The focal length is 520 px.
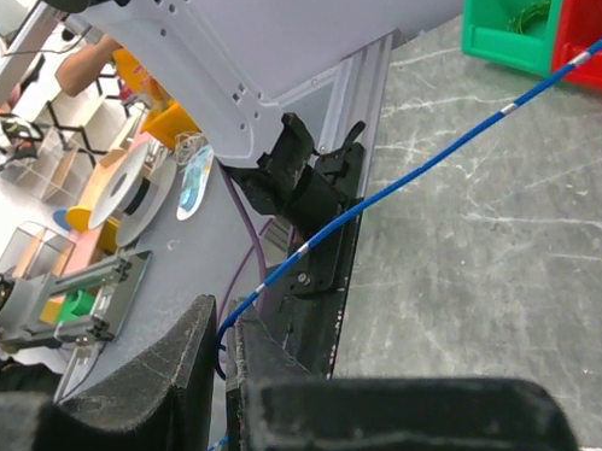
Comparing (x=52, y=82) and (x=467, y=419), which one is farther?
(x=52, y=82)

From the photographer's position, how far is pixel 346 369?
0.476 m

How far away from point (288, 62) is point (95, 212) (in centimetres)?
47.6

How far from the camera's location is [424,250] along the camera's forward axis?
0.496 m

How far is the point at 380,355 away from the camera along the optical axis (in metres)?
0.462

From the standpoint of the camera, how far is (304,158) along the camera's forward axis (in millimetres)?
531

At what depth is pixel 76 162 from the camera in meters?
2.782

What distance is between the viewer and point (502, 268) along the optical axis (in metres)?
0.434

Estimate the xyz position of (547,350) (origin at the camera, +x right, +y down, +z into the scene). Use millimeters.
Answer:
(168, 86, 377)

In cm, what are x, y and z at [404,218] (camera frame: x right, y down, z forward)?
(10.1, -0.6, 53.5)

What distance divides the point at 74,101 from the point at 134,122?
0.349 metres

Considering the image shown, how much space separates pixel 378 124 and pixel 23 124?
2.456 meters

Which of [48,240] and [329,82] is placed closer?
[329,82]

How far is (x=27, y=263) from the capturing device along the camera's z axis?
2322 mm

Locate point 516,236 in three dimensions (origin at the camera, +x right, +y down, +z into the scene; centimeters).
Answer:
(17.2, 1.0, 44.2)

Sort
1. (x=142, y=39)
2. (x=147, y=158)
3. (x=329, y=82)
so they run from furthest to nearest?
(x=147, y=158) → (x=329, y=82) → (x=142, y=39)

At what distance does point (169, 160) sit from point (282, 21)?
38.2 cm

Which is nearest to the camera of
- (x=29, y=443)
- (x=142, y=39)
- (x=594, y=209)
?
(x=29, y=443)

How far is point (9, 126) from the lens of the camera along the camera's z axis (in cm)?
248.6

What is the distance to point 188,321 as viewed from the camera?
117 millimetres

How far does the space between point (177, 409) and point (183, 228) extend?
2.581 ft

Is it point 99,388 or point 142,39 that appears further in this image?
point 142,39

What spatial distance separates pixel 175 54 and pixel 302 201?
0.696 ft
